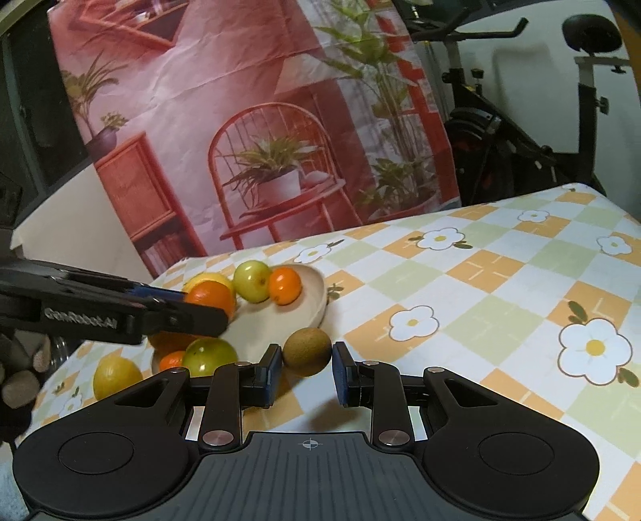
**Judging by the image, how wide do you think the tangerine @ [285, 286] is, in cm? Leave out the unit.**
3.5

**Identify whichever of the beige plate @ [257, 326] and the small brown kiwi @ [308, 346] lies farther from the camera.**
beige plate

